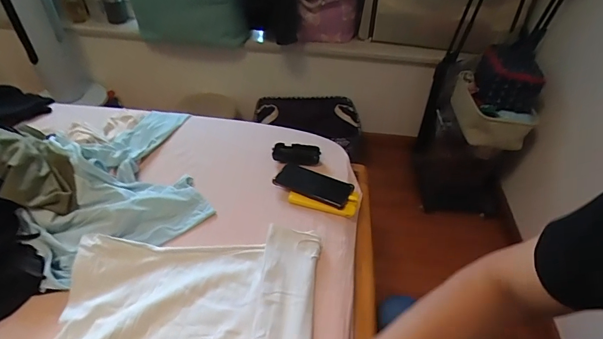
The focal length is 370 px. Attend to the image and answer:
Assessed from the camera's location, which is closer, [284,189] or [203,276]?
[203,276]

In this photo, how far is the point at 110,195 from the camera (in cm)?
71.9

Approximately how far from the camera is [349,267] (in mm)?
679

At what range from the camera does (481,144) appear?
120.4 cm

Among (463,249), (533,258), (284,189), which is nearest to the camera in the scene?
(533,258)

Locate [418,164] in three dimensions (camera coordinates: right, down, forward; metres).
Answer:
(0.454, -0.021, 1.449)

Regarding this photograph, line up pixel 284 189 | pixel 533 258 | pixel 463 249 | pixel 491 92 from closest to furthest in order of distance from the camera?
pixel 533 258 < pixel 284 189 < pixel 491 92 < pixel 463 249

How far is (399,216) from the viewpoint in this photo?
1408 mm

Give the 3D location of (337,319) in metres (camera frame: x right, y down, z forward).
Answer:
(0.056, 0.236, 0.589)

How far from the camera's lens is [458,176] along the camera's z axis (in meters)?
1.363

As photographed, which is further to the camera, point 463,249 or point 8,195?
point 463,249

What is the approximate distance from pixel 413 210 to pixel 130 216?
3.383 feet

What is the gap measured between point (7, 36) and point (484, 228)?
6.702 feet

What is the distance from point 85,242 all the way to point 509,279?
648 mm

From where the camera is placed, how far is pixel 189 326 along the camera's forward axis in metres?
0.582

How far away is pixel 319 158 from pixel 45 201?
0.537m

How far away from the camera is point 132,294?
0.622 m

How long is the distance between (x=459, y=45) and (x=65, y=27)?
1454mm

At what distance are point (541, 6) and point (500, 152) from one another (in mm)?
475

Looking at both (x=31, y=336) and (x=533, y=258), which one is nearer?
(x=533, y=258)

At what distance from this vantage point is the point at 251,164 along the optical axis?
0.853 metres

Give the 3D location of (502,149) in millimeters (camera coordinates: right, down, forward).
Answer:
(654, -66, 1213)

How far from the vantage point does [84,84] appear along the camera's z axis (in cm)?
152.5
